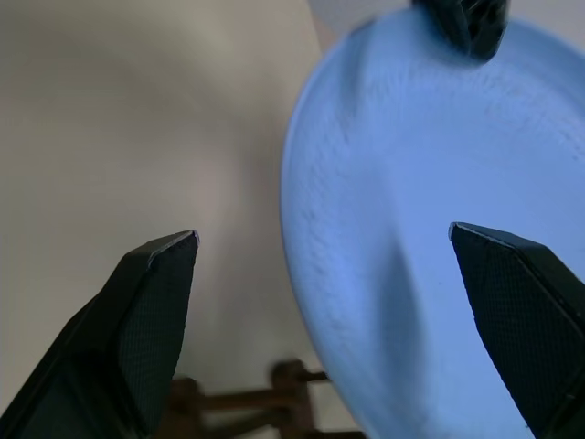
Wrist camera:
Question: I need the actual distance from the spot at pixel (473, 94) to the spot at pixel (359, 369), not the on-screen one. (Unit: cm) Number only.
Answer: 12.8

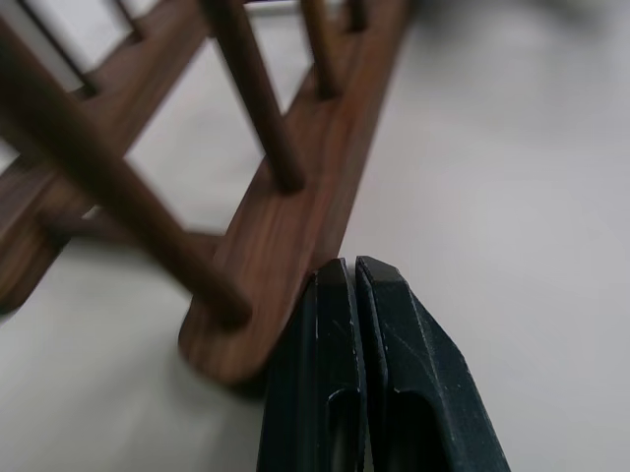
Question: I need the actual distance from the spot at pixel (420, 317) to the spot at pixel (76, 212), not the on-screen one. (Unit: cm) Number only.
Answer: 11.5

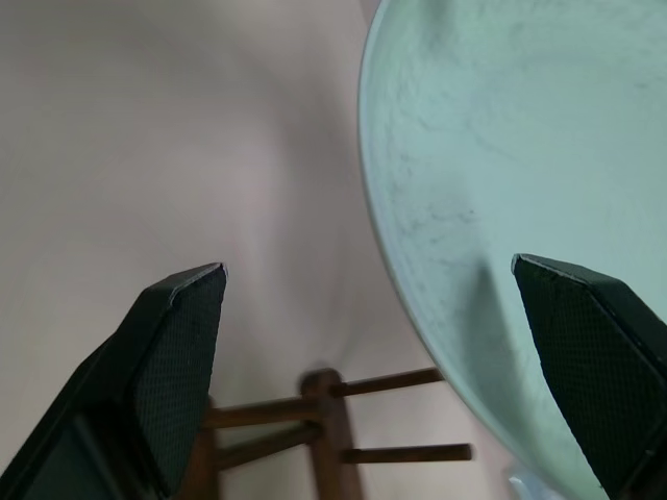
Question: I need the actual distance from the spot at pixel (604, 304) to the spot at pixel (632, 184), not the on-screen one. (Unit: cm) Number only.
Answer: 9.7

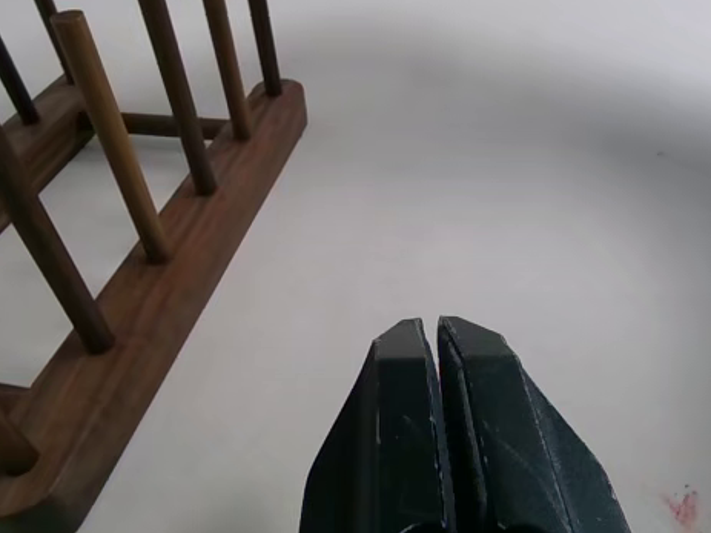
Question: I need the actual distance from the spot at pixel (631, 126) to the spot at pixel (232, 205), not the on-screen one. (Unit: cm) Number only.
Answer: 17.7

